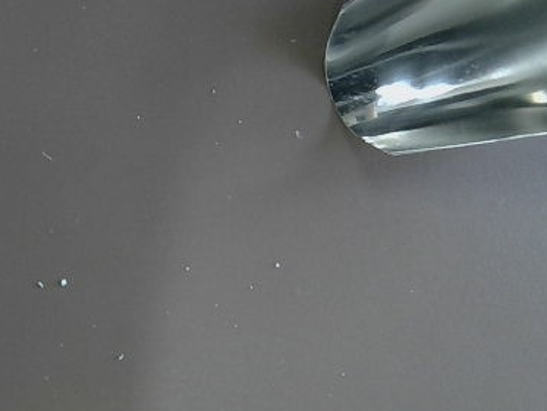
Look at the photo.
Q1. Would you say the metal scoop located at (514, 22) lies more than 60 cm from where the camera is? Reply YES or NO.
A1. NO

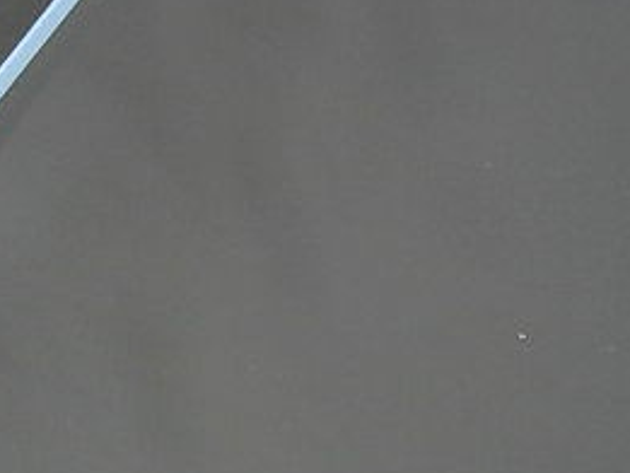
Q2. Would you say the spot at pixel (6, 322) lies more than 20 cm from where the camera is? Reply YES or NO.
A2. YES

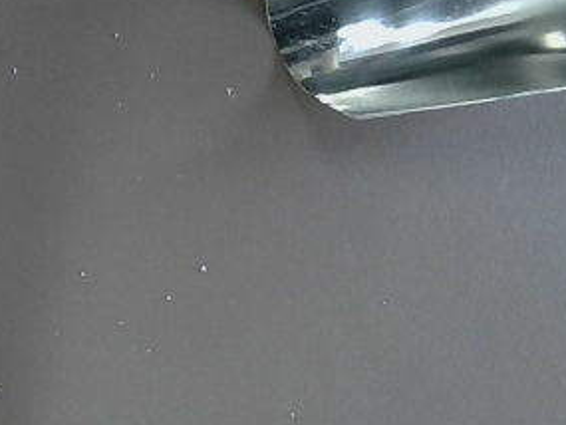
Q3. Would you say the spot at pixel (537, 312) lies more than 21 cm from where the camera is? Reply YES or NO.
A3. YES

